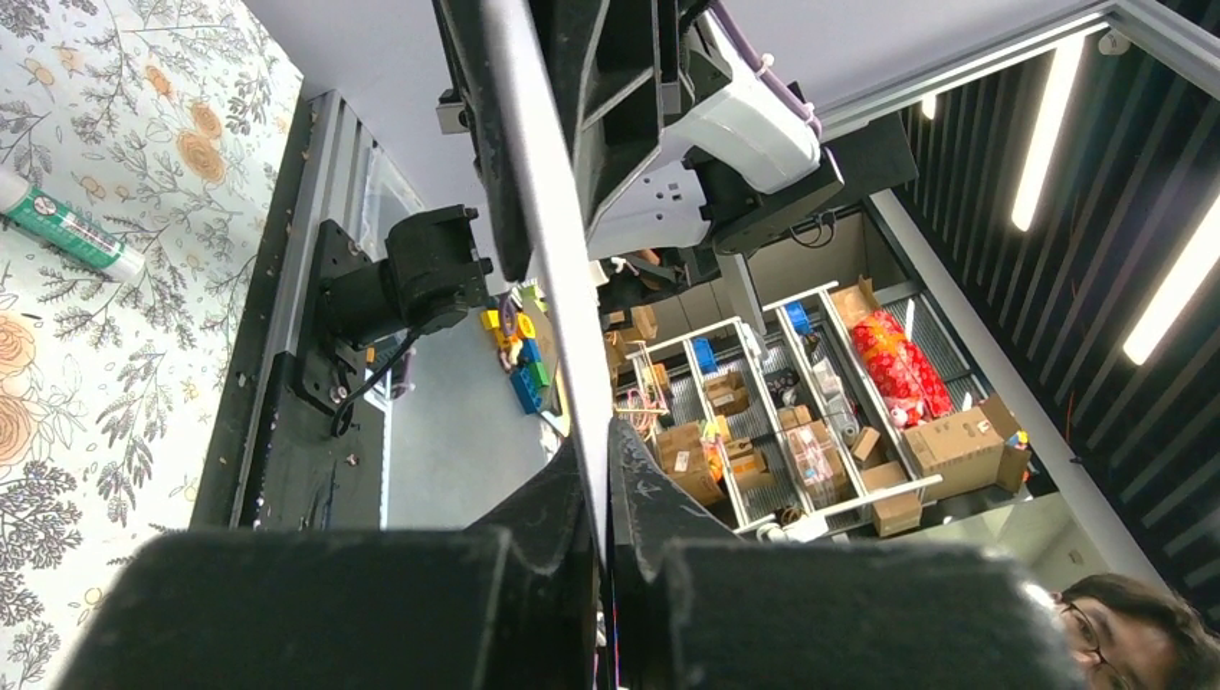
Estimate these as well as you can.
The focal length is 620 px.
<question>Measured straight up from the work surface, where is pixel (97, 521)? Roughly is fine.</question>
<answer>Relative to the work surface, the height of pixel (97, 521) is 0in.</answer>
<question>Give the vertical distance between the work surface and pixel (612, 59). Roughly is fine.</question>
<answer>Measured up from the work surface, pixel (612, 59) is at 12in.</answer>
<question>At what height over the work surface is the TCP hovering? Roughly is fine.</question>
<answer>The fingertips are 11in off the work surface.</answer>
